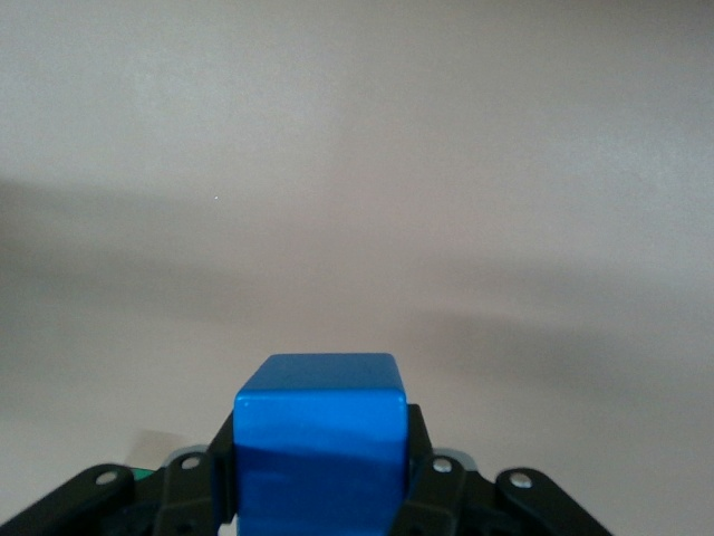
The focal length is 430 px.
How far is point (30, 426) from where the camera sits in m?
0.49

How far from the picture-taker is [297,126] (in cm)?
39.9

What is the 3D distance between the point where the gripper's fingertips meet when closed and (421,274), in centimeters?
27.2

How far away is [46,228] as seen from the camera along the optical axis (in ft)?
1.44

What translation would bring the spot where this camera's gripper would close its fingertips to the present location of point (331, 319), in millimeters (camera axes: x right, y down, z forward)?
(-17, -9, 274)

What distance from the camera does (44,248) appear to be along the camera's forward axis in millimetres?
444

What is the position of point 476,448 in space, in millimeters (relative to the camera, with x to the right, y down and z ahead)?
(125, 191, 459)

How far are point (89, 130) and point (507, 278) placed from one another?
0.43m

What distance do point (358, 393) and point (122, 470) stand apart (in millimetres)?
65

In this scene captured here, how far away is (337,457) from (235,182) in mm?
343

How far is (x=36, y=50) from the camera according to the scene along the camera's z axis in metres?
0.40

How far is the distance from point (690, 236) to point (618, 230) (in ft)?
0.21

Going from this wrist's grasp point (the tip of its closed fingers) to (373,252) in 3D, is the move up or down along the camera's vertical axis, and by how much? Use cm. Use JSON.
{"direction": "up", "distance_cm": 7.6}

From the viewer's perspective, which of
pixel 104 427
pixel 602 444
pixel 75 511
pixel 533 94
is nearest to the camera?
pixel 75 511

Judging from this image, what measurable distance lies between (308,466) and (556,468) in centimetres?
43.4

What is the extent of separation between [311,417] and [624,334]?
40.5 centimetres

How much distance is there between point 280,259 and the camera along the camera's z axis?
1.404 feet

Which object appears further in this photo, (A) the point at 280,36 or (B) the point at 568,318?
(B) the point at 568,318

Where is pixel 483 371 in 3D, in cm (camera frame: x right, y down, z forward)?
(12.6, 10.3, 43.9)

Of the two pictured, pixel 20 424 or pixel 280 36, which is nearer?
pixel 280 36

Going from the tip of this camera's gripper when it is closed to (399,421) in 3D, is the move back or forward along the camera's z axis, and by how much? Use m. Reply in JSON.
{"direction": "back", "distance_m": 0.042}

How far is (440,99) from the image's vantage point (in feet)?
1.26

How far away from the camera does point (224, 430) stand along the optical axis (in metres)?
0.14

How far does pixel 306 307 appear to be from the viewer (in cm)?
43.7

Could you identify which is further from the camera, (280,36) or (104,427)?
(104,427)

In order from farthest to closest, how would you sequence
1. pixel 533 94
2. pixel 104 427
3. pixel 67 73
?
pixel 104 427 → pixel 67 73 → pixel 533 94

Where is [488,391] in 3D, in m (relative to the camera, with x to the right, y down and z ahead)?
(0.132, 0.125, 0.443)
